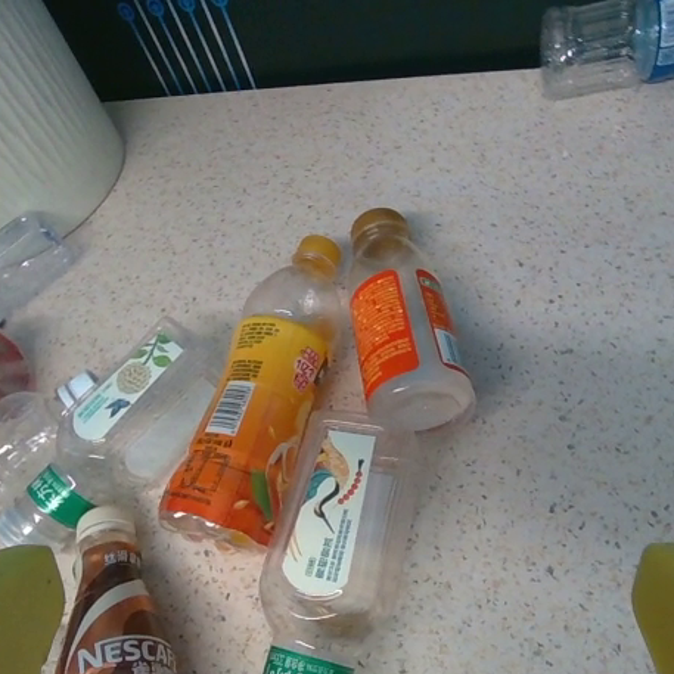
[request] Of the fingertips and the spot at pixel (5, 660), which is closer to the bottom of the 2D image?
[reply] the spot at pixel (5, 660)
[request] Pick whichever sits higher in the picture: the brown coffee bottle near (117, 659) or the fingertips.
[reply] the fingertips
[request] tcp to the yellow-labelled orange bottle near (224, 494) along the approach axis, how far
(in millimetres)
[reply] 156mm
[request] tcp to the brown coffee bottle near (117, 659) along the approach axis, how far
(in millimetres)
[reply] 105mm
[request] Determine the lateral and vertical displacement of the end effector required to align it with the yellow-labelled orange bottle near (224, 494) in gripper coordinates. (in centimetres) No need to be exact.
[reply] left 6cm; down 11cm
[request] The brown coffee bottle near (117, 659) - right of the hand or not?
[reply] nope
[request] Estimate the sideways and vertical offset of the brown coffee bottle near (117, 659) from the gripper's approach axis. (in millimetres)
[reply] left 102mm; down 167mm
